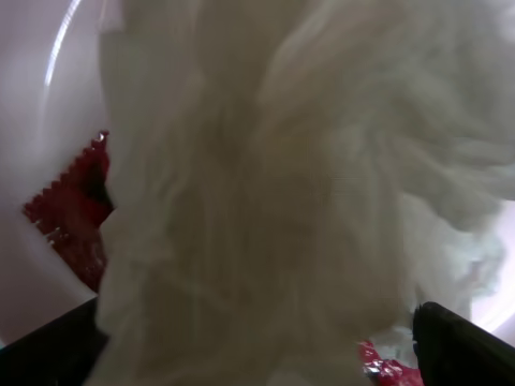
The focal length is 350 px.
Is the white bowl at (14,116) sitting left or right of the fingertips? Left
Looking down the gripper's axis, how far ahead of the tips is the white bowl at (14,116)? 0.5 in
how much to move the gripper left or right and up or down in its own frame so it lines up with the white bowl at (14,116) Left: 2.4 in, up: 2.1 in
